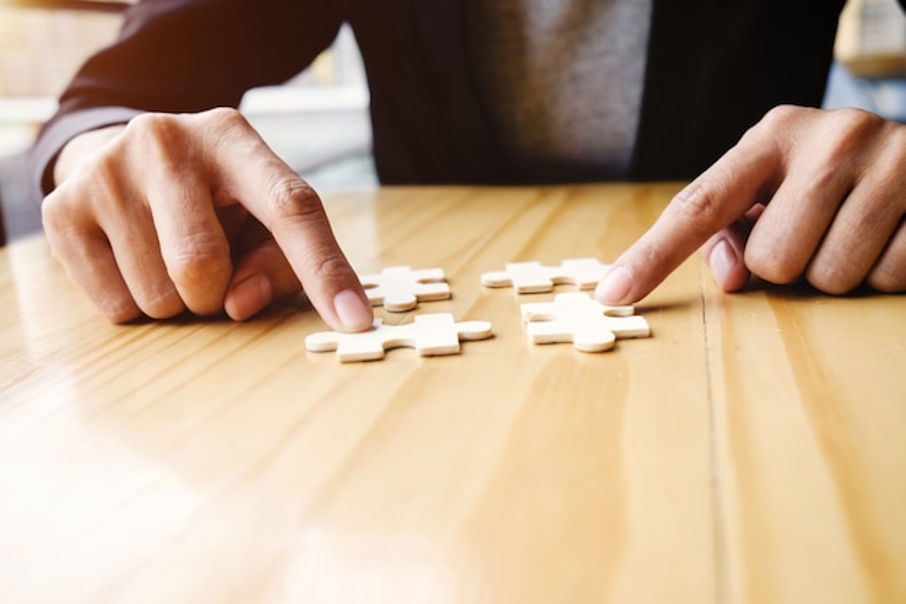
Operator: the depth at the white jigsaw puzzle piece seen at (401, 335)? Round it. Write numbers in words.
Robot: Thirty-six centimetres
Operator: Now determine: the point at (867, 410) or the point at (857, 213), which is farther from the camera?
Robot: The point at (857, 213)
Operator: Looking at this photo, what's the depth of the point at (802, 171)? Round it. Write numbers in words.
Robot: Thirty-nine centimetres
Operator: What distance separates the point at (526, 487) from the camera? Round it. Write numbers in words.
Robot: Twenty-eight centimetres
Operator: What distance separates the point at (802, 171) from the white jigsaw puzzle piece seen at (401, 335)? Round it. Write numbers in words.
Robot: Fourteen centimetres
